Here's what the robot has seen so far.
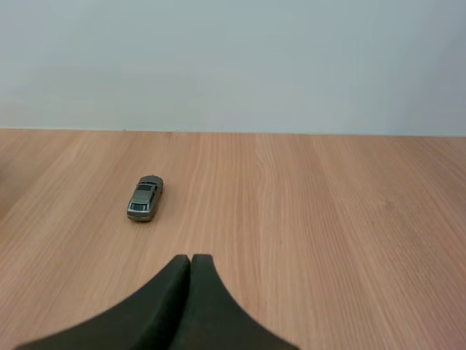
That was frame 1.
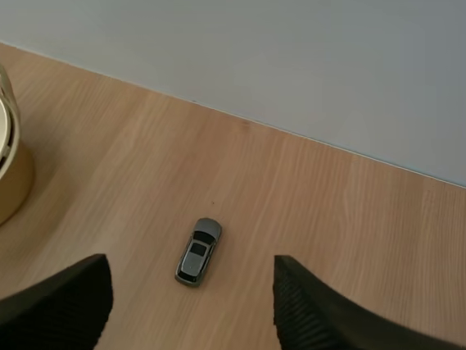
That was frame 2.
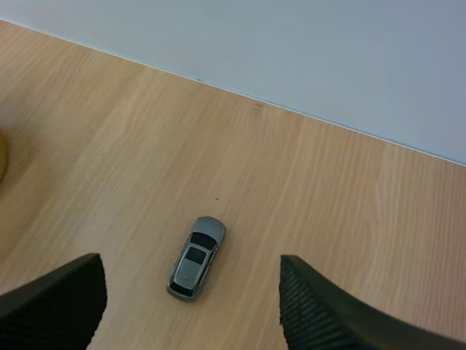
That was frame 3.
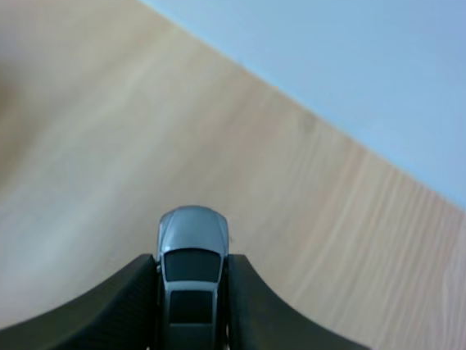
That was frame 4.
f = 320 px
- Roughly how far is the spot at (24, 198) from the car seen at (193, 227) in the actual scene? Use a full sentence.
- The estimated distance from the car seen at (193, 227) to the spot at (24, 198) is 12.9 centimetres.
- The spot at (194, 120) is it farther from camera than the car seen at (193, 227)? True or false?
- true
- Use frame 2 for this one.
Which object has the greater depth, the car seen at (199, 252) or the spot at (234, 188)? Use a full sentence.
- From the camera's viewpoint, the farther of the car seen at (199, 252) and the spot at (234, 188) is the spot at (234, 188).
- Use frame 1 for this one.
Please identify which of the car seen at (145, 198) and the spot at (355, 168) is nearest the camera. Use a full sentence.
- Looking at the car seen at (145, 198) and the spot at (355, 168), what sits nearer the lens is the car seen at (145, 198).
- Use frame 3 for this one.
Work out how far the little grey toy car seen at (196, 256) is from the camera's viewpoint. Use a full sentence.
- The camera depth at the little grey toy car seen at (196, 256) is 23.7 centimetres.
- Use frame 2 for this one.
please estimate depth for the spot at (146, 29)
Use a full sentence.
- Along the camera's viewing axis, the spot at (146, 29) is 32.6 centimetres out.
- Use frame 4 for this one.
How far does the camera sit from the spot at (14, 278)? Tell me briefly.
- The camera depth at the spot at (14, 278) is 16.4 centimetres.
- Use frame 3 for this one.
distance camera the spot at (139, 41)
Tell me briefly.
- The camera depth at the spot at (139, 41) is 32.8 centimetres.
